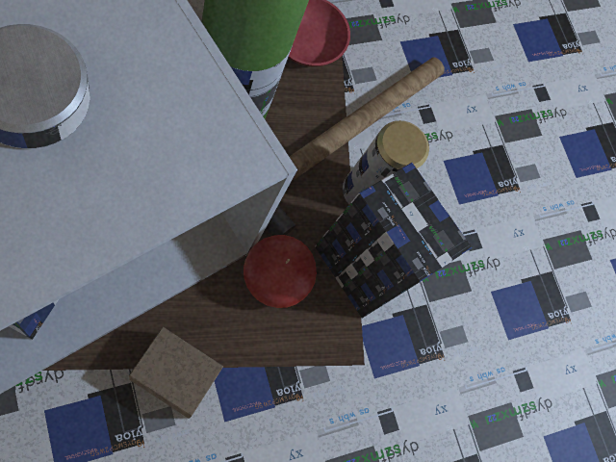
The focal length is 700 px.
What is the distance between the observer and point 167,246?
73.0 cm

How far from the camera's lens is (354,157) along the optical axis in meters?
0.82

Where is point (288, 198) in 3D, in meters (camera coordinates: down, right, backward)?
(-0.036, -0.022, -0.786)

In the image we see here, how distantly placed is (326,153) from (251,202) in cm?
17.1

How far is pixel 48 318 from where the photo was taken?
0.68 m

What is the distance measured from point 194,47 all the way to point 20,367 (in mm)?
349

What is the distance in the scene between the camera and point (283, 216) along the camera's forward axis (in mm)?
751

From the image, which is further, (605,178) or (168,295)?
(605,178)

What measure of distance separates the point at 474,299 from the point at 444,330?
53 mm

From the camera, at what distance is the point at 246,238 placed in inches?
28.35

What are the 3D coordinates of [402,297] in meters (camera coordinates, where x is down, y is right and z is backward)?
(0.074, 0.105, -0.781)

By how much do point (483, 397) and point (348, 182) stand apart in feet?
0.90

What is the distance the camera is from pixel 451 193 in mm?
835

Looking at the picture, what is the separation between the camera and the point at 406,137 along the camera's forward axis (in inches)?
27.07

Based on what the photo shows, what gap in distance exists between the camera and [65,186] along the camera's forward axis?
1.632ft

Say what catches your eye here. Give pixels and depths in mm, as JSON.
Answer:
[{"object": "can", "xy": [387, 156], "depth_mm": 677}, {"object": "box", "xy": [390, 240], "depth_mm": 614}]
